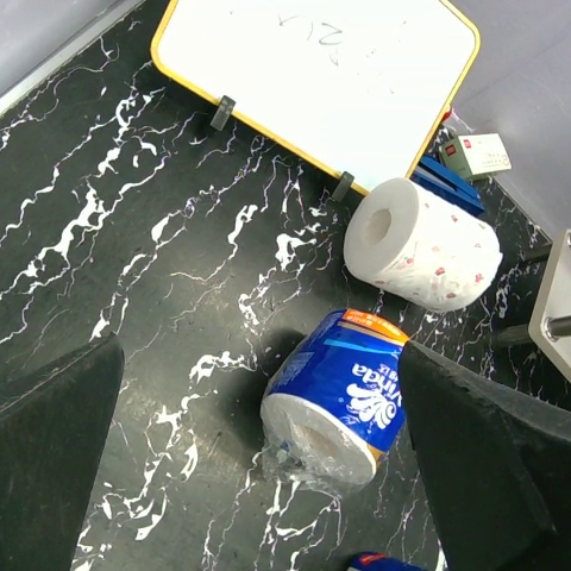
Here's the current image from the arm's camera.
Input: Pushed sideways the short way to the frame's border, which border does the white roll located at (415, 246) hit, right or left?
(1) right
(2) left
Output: (1) right
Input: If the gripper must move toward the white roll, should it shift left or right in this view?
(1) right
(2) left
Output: (1) right
